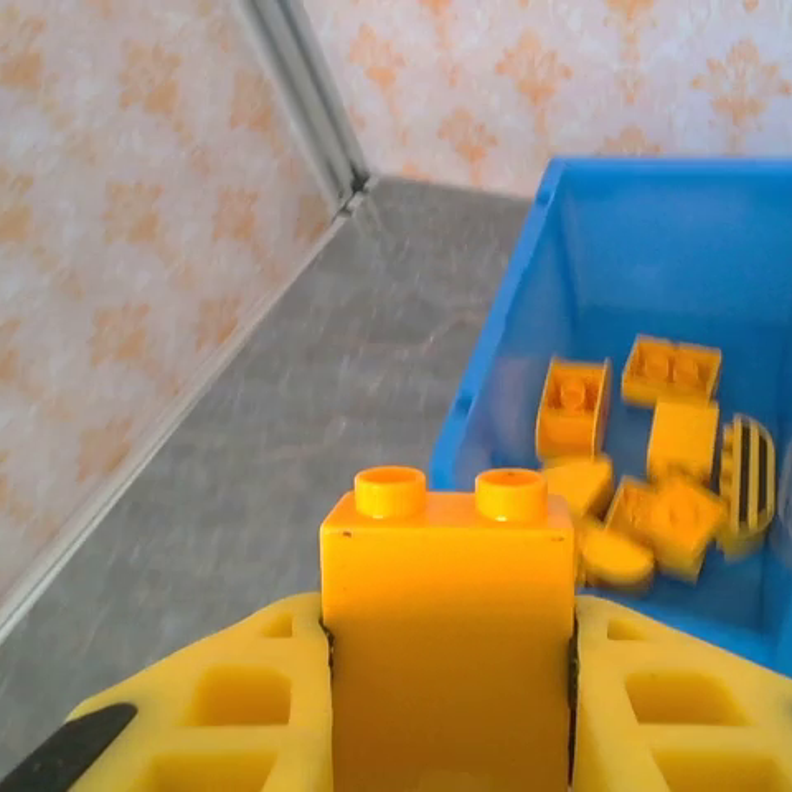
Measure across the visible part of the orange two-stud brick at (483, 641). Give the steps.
Real size ≈ 2.9 cm
Edges: (334, 641), (570, 641)
Apparent size = 570 − 334 = 236 px
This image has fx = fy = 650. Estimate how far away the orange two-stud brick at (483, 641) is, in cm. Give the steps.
Depth = focal length × real size ÷ apparent size = 650 × 2.9 ÷ 236 = 8.0 cm
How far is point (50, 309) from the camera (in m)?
0.448
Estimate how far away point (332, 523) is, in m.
0.080
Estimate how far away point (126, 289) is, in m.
0.492
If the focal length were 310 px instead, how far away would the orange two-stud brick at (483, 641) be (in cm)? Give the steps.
Depth = focal length × real size ÷ apparent size = 310 × 2.9 ÷ 236 = 3.8 cm
